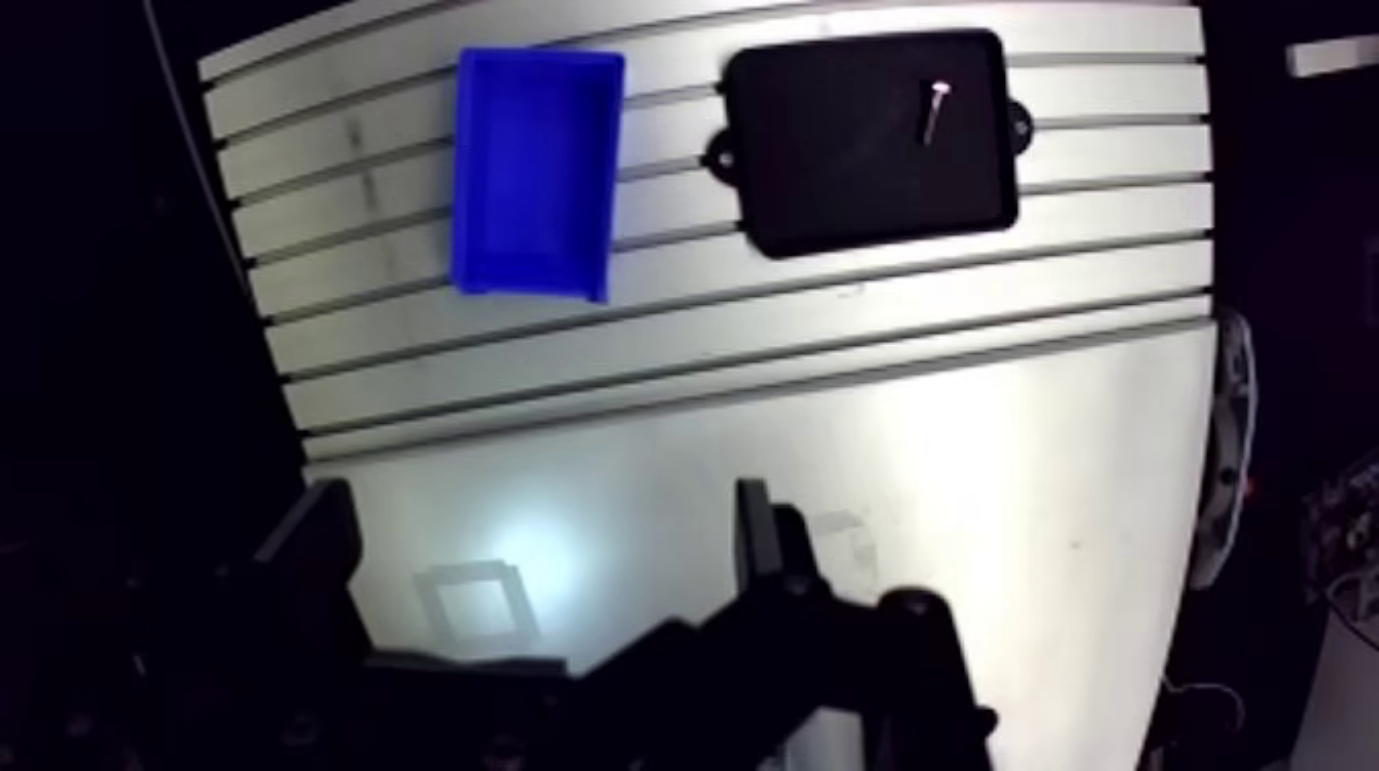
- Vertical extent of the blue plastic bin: 7cm
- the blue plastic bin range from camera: 53cm
